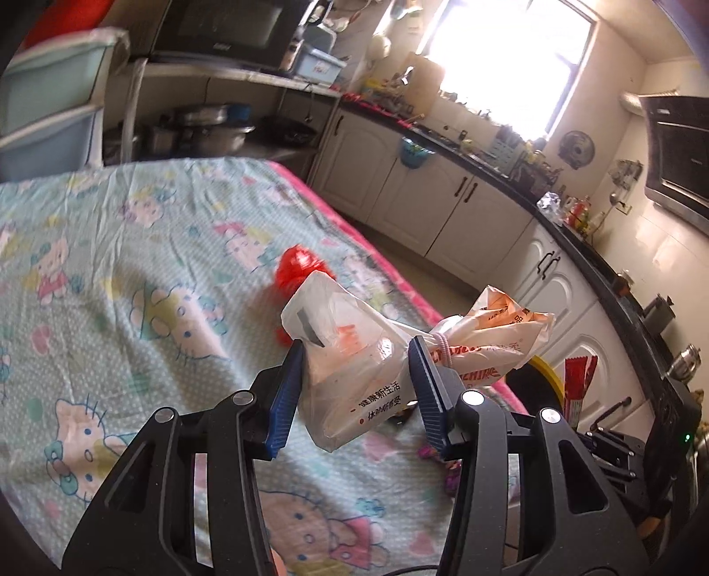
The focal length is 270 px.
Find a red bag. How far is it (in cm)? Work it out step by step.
Pixel: (296, 265)
Opposite edges: (275, 279), (321, 259)
Size in the image = √((321 - 275)² + (279 - 259)²) = 50 px
Physical size ≈ 5.9 cm
Distance from the camera = focal length · physical size / size in the image = 270 · 5.9 / 50 = 31.9 cm
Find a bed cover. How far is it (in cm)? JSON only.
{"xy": [138, 298], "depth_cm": 22.1}
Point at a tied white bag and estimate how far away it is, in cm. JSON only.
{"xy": [355, 379], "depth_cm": 10.2}
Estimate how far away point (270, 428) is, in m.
0.067
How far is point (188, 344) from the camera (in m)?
0.211
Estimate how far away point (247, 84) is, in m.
1.044
